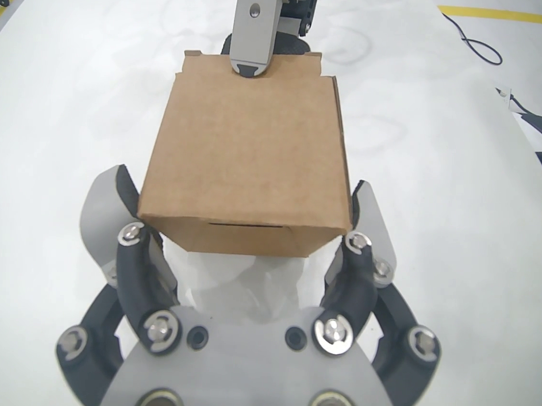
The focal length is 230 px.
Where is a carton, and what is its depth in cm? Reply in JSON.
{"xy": [249, 160], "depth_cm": 9.3}
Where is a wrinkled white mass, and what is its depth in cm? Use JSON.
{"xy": [245, 283], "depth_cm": 14.8}
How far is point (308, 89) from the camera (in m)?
0.112
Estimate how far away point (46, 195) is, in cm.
17.6
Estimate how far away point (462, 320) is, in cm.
13.4
